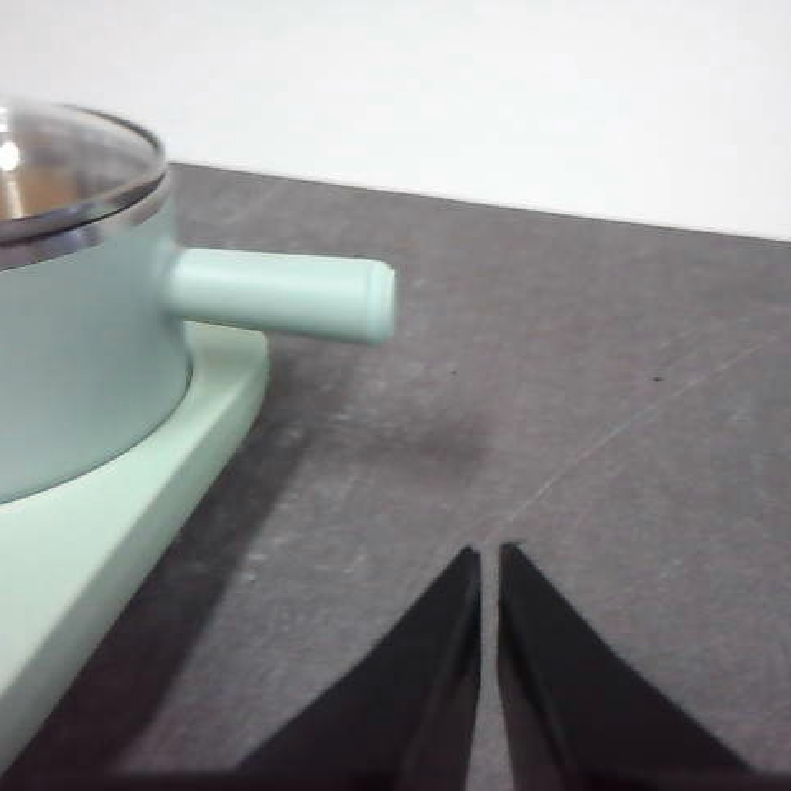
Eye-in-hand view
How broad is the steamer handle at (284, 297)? roughly 1.1 inches
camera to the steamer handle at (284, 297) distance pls roughly 10.4 inches
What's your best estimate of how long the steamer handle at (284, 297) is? roughly 3.2 inches
